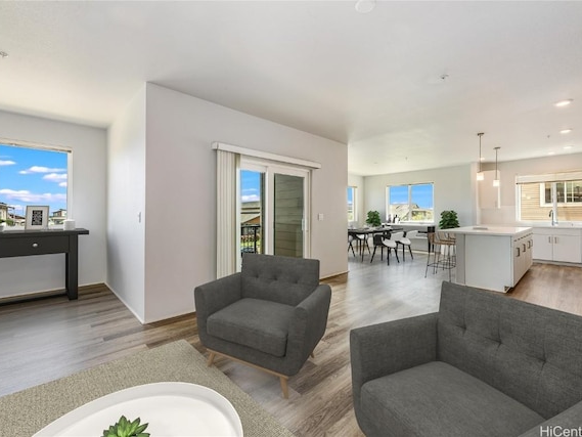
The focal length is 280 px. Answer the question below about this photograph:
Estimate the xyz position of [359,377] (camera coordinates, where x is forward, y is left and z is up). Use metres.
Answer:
(1.38, -0.34, -0.78)

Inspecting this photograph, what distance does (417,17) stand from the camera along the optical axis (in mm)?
2044

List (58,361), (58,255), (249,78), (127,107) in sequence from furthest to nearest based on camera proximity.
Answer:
(58,255) → (127,107) → (249,78) → (58,361)

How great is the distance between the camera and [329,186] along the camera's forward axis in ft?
17.9

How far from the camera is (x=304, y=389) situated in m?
2.03

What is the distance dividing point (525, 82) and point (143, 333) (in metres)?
4.88

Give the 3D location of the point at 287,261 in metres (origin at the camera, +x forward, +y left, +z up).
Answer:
(2.63, 0.03, -0.40)

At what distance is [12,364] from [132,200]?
1888mm

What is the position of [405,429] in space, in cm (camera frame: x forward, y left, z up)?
(108, -44, -82)

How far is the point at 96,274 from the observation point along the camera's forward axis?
479 cm

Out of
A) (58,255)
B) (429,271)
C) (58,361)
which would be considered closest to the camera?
(58,361)

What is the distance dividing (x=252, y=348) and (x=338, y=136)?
4219mm

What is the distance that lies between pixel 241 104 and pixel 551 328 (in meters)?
3.68

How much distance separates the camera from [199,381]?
207 cm

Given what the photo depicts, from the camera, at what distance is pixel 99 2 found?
1949 millimetres

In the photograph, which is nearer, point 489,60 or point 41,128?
point 489,60

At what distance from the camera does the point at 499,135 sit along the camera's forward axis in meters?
5.10

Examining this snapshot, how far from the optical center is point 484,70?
2.77m

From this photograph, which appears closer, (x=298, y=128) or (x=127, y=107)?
(x=127, y=107)

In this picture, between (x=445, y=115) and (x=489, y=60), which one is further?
(x=445, y=115)

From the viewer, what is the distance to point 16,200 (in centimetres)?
423

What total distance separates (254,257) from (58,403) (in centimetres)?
167

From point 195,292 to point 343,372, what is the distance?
133 centimetres
